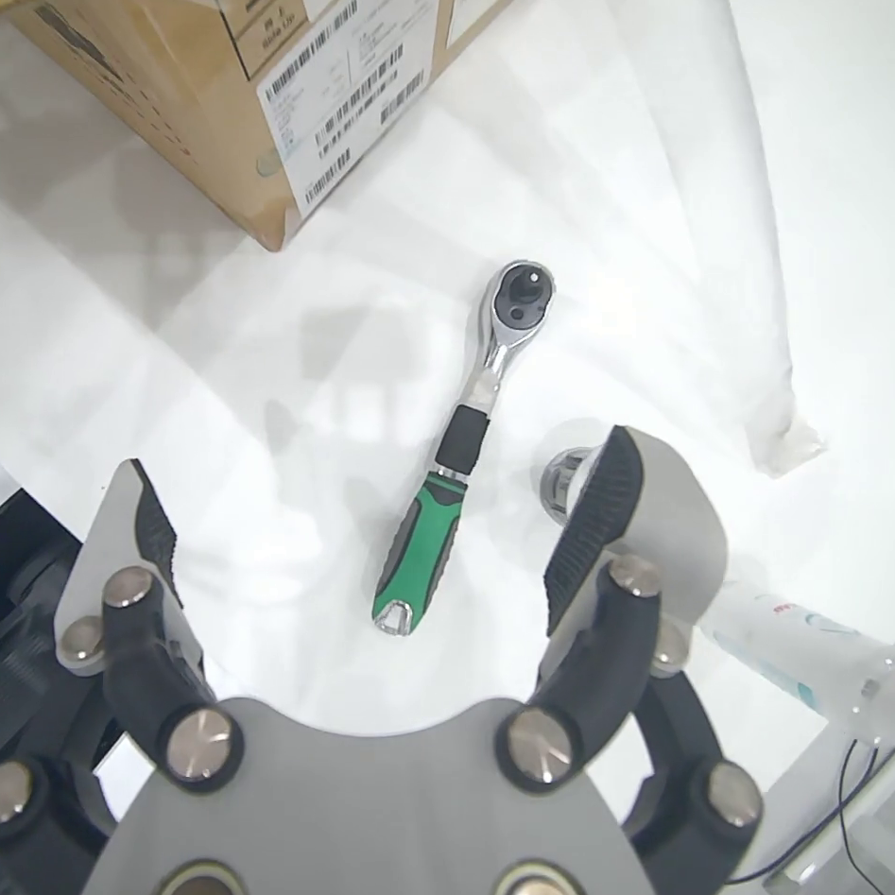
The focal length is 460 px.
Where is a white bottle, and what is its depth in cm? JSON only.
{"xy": [865, 685], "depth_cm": 16.1}
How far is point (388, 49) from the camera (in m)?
0.18
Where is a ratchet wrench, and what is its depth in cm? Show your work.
Location: (512, 308)
Edges: (393, 633), (531, 261)
Size in pixels = sqrt((531 - 393)^2 + (633 - 261)^2) = 397 px
True size: about 20.2 cm
Distance from the camera = focal length * true size / size in pixels = 460 * 20.2 / 397 = 23.4 cm
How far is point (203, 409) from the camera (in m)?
0.26
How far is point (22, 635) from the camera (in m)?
0.58
